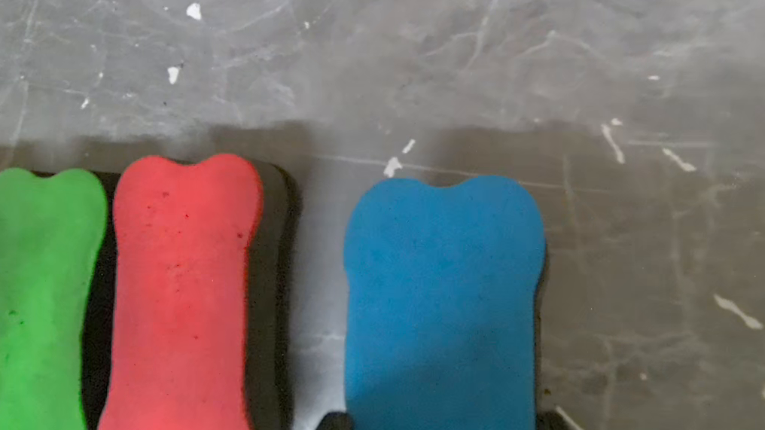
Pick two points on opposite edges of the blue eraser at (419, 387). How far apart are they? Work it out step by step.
Actual size ≈ 3.4 cm
Endpoints: (345, 388), (535, 387)
Size in pixels = sqrt((535 - 345)^2 + (388 - 387)^2) = 190 px
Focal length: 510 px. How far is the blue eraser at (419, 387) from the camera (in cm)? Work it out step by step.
Distance from the camera = focal length * actual size / size in pixels = 510 * 3.4 / 190 = 9.1 cm
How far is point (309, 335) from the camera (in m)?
0.129
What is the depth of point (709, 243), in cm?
11.6
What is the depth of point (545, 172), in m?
0.124
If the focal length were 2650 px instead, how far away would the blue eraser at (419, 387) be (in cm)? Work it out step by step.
Distance from the camera = focal length * actual size / size in pixels = 2650 * 3.4 / 190 = 47.4 cm
